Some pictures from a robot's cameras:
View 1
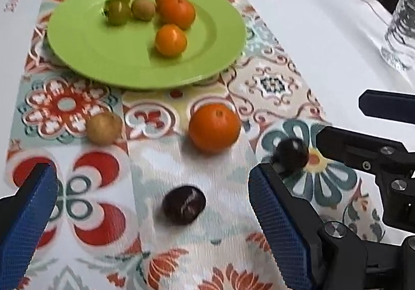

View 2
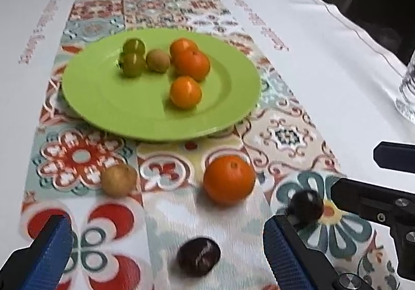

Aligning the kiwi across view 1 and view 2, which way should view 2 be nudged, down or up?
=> up
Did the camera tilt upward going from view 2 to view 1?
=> no
